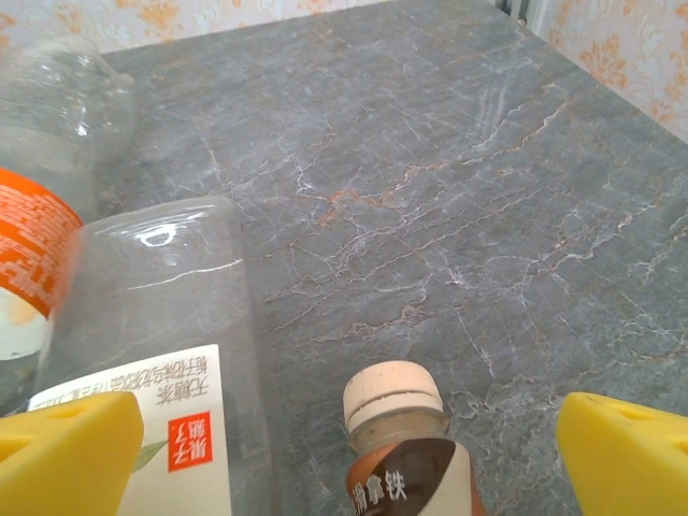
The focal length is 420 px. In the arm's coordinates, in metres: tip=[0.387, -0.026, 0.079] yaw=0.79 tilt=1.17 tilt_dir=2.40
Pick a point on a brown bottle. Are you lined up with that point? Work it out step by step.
Brown bottle: pixel (410, 472)
Going straight down, the gripper lands at: (360, 454)
Gap right in the picture ≈ 0.013 m
Gap up in the picture ≈ -0.006 m
Picture right, in the arm's axes = (cos(yaw), sin(yaw)) = (cos(0.79), sin(0.79)) = (0.704, 0.710)
Picture up, in the arm's axes = (-sin(yaw), cos(yaw)) = (-0.710, 0.704)
Move = gap right × picture right + gap up × picture up = 0.013 × (0.704, 0.710) + (-0.006) × (-0.710, 0.704) = (0.013, 0.005) m
Target = tip + move = (0.387, -0.026) + (0.013, 0.005) = (0.400, -0.021) m
Length of the move = √(0.013² + 0.005²) = 0.014 m
Lined up (within 0.02 m)? 0.014 < 0.02, so yes
